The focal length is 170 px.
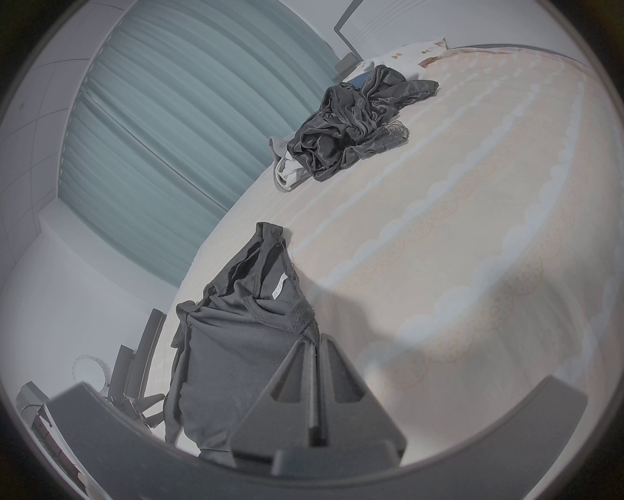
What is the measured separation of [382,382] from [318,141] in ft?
1.009

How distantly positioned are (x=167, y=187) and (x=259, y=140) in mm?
1045

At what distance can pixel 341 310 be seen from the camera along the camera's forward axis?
0.419 ft

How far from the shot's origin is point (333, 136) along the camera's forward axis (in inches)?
9.49

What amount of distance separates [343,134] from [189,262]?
2369mm

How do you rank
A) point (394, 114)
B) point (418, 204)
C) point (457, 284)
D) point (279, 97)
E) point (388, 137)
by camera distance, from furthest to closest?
point (279, 97) > point (394, 114) > point (388, 137) > point (418, 204) > point (457, 284)

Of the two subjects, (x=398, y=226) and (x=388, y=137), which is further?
(x=388, y=137)

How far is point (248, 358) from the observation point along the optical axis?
6.15 inches

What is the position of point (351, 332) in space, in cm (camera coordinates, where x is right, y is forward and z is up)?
(2.9, 11.2, -5.9)

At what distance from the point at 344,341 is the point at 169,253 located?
2.496 metres

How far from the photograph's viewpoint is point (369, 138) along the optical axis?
0.240 meters

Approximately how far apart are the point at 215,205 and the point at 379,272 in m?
1.812

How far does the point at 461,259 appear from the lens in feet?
0.278

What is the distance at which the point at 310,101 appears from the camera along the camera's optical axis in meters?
1.127

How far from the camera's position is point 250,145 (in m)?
1.264

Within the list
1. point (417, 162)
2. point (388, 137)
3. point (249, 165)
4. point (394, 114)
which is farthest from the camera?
point (249, 165)

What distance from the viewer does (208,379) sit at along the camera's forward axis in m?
0.180

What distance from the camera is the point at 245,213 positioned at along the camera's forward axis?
64.0 cm

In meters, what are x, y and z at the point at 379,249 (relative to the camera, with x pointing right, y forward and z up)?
(0.057, 0.135, 0.000)

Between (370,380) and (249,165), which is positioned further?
(249,165)

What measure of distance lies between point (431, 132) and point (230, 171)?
1.610 metres

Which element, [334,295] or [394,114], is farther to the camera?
[394,114]

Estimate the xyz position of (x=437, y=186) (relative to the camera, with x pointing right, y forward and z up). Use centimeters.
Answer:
(11.3, 12.3, 5.7)
